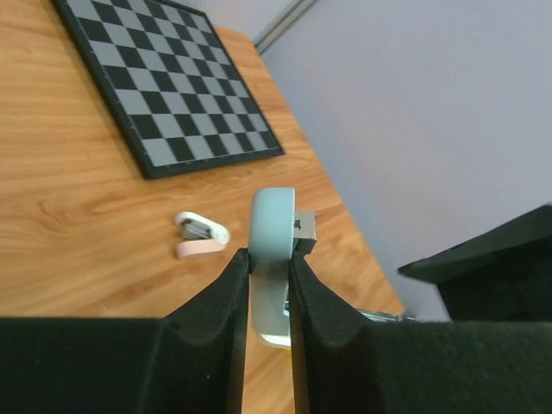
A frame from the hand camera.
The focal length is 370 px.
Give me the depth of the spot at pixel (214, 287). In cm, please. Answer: approximately 10.0 centimetres
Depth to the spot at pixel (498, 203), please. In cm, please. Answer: approximately 71.0 centimetres
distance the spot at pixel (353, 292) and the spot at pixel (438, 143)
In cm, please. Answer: approximately 34.6 centimetres
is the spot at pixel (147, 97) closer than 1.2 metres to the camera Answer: yes
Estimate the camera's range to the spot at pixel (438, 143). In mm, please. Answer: approximately 746 millimetres
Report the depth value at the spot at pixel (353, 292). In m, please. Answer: approximately 0.668 metres
